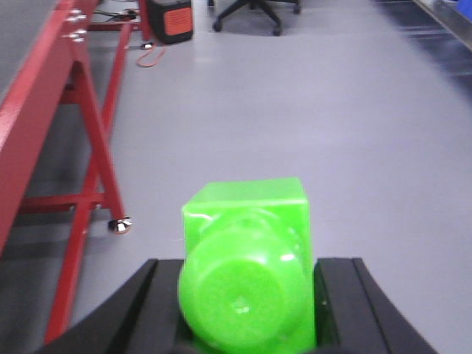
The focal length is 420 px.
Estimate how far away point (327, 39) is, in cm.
259.6
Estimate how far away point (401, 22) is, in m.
2.81
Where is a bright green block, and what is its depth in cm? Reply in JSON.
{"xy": [246, 291], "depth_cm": 8.7}
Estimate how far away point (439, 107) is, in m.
2.09
